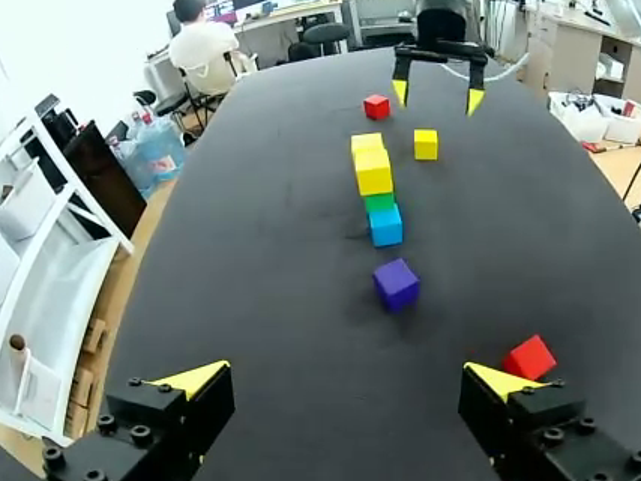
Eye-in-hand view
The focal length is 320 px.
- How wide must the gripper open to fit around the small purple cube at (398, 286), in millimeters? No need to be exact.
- Width-wise, the small purple cube at (398, 286) comes in at 35 mm.
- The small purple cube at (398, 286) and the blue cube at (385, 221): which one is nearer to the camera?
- When the small purple cube at (398, 286) and the blue cube at (385, 221) are compared by distance to the camera, the closer is the small purple cube.
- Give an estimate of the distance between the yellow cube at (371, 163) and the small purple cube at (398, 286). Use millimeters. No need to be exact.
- distance from the yellow cube at (371, 163) to the small purple cube at (398, 286) is roughly 112 mm
